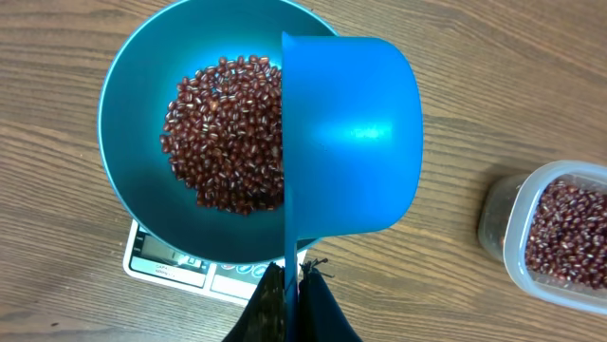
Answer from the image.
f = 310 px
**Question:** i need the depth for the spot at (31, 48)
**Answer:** 263 mm.

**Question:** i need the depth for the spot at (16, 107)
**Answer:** 265 mm.

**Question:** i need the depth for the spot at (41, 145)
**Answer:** 269 mm.

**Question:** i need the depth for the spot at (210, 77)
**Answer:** 236 mm.

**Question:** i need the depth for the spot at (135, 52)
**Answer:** 181 mm.

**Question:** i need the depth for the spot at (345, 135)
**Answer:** 93 mm.

